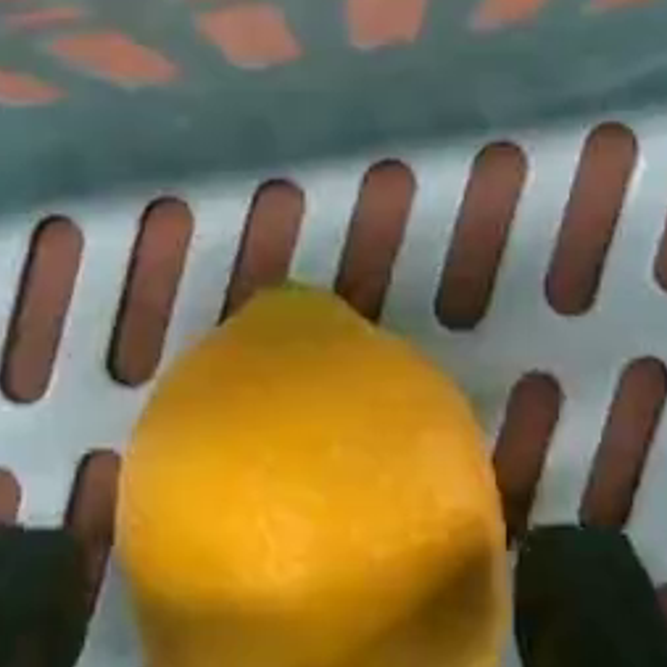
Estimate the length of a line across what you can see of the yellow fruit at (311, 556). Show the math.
Physical size ≈ 6.0 cm
Edges: (130, 600), (502, 511)
Size in the image = √((502 − 130)² + (600 − 511)²) = 382 px
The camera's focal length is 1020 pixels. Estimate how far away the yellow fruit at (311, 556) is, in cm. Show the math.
Depth = focal length × physical size / size in the image = 1020 × 6.0 / 382 = 16.0 cm
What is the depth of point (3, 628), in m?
0.111
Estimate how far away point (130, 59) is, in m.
0.147
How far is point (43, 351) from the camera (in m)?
0.202
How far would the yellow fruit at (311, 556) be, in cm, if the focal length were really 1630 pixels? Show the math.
Depth = focal length × physical size / size in the image = 1630 × 6.0 / 382 = 25.6 cm
